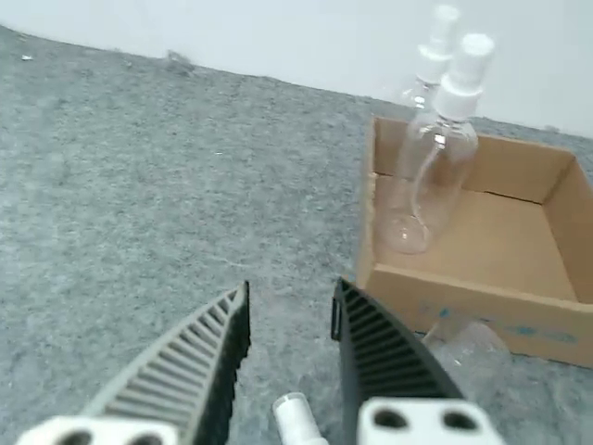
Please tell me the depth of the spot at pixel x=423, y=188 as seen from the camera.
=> 268mm
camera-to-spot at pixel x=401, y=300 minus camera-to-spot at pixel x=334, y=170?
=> -118mm
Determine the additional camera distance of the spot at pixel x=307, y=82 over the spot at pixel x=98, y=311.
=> 194mm
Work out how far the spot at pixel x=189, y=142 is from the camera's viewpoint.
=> 355mm
